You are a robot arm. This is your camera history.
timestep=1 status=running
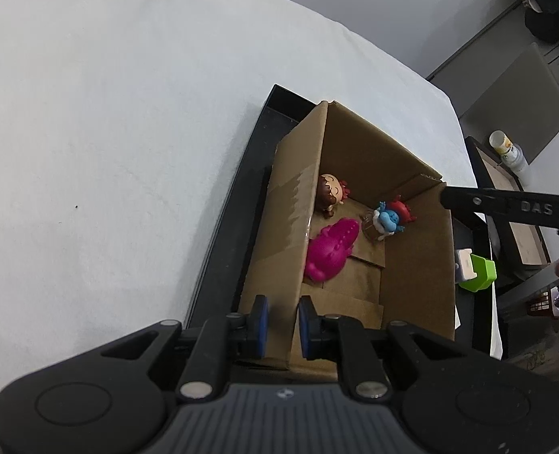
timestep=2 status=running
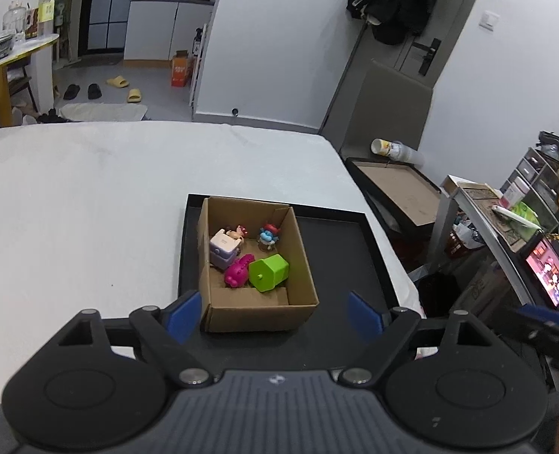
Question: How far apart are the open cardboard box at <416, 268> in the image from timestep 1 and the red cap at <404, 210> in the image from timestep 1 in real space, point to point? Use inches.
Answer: ~2.3 inches.

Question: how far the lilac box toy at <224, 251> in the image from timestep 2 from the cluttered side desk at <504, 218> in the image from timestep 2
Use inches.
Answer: ~24.7 inches.

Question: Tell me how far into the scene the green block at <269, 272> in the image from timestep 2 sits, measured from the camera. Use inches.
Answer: ~17.4 inches.

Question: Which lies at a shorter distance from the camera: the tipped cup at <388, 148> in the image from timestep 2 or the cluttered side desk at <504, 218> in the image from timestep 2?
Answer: The cluttered side desk.

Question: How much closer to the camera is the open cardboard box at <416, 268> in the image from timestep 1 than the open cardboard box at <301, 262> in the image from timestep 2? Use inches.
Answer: 6.8 inches.

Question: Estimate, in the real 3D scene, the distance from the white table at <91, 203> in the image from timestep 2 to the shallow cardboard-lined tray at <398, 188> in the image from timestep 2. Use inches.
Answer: ~37.4 inches.

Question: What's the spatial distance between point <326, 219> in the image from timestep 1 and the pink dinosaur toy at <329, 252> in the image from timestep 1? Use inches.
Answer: ~2.2 inches.

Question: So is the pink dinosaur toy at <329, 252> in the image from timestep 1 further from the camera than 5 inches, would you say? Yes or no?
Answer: Yes.

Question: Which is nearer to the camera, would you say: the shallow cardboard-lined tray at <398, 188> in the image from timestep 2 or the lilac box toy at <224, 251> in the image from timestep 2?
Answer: The lilac box toy.

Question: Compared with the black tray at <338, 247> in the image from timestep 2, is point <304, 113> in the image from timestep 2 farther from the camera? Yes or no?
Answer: Yes.

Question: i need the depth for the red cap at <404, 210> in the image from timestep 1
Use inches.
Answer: ~11.2 inches.

